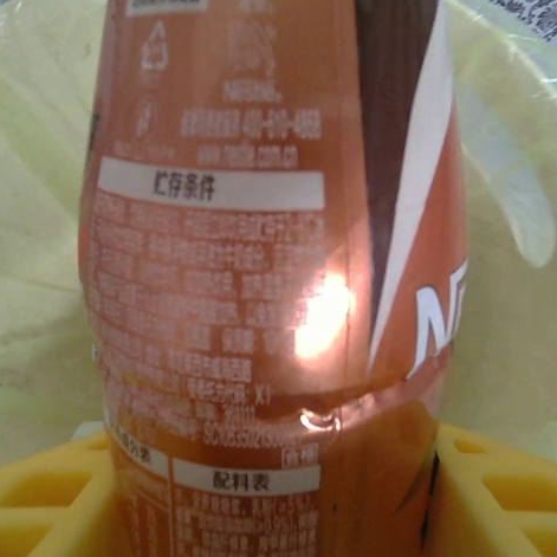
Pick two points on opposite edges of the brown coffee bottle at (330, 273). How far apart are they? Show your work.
Real span ≈ 4.9 cm
Endpoints: (81, 273), (465, 273)
Apparent span = 465 - 81 = 384 px
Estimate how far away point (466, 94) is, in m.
0.169
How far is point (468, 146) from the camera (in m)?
0.180
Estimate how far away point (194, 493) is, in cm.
5.2
